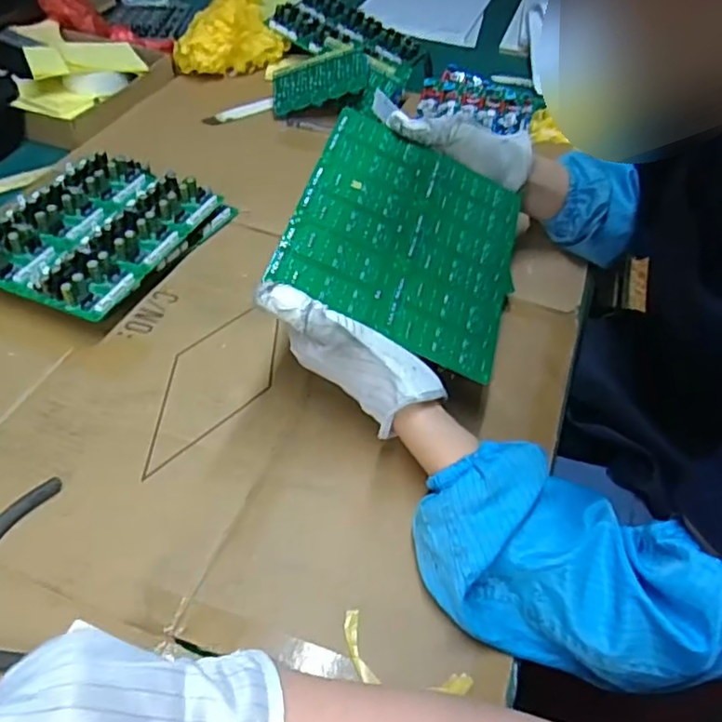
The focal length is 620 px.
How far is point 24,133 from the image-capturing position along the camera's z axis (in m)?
0.758

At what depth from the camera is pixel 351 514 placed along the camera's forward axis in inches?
17.72

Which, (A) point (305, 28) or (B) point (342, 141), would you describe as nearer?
(B) point (342, 141)

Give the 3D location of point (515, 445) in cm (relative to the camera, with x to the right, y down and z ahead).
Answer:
(10.3, 5.6, 41.4)

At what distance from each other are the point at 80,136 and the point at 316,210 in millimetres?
443

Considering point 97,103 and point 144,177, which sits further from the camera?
point 97,103

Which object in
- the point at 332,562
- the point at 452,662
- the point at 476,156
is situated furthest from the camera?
the point at 476,156

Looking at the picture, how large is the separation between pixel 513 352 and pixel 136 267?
0.355 metres

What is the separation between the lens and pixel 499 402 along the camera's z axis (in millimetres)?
523

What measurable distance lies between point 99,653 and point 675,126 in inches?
18.11

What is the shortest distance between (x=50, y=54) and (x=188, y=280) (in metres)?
0.443

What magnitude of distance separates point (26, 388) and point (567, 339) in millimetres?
471

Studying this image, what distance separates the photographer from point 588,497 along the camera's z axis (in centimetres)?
43.0

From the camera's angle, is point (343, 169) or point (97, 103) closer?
point (343, 169)

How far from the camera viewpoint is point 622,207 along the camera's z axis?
24.93 inches

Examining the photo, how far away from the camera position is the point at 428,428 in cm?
42.3

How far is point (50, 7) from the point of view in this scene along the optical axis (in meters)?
0.875

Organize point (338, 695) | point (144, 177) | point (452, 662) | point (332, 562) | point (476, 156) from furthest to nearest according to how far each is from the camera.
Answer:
point (144, 177) > point (476, 156) > point (332, 562) > point (452, 662) > point (338, 695)

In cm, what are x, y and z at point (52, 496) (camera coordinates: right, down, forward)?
(-21.8, 9.6, 44.1)

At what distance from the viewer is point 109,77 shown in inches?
31.29

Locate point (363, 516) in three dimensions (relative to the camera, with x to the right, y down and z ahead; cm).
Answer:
(0.2, 11.2, 44.8)

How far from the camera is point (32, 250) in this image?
575mm

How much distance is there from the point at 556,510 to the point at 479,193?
27.7 cm
